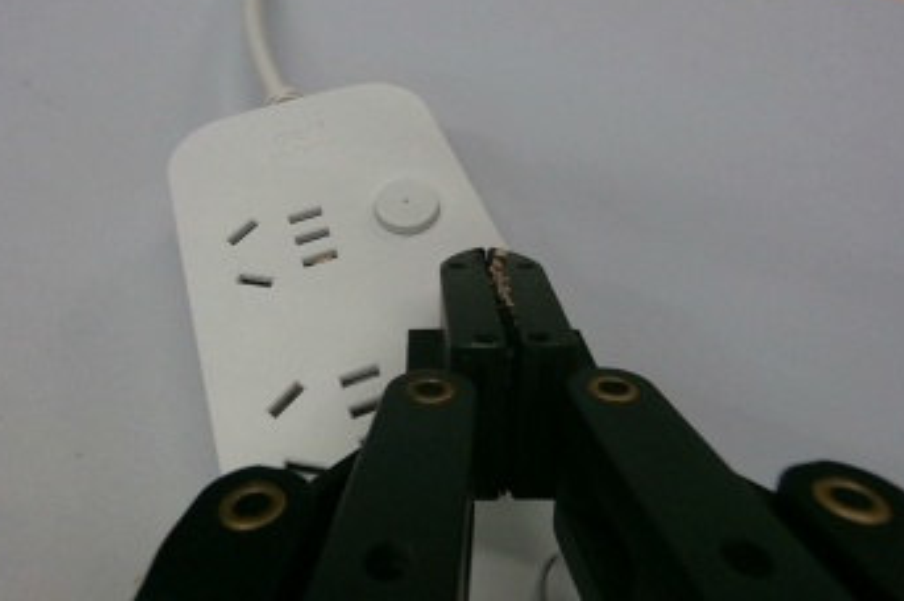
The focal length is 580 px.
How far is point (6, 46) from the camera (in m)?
0.22
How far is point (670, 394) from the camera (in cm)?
13.8
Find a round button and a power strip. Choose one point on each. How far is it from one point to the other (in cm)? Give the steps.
Round button: pixel (404, 206), depth: about 12.9 cm
Power strip: pixel (291, 286), depth: about 11.9 cm
Offset across the image: about 2.9 cm
Depth offset = 12.9 - 11.9 = 1.0 cm
Distance = sqrt(offset across the image^2 + depth offset^2) = sqrt(2.9^2 + 1.0^2) = 3.1 cm
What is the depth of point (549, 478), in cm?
8.0
